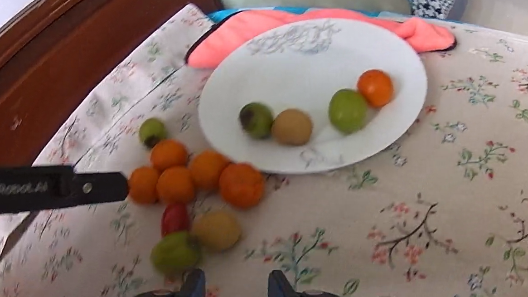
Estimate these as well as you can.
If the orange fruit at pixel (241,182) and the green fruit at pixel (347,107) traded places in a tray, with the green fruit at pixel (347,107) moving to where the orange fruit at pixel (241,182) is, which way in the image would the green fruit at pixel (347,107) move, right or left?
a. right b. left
b
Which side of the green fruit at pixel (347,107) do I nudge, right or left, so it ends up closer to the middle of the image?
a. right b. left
a
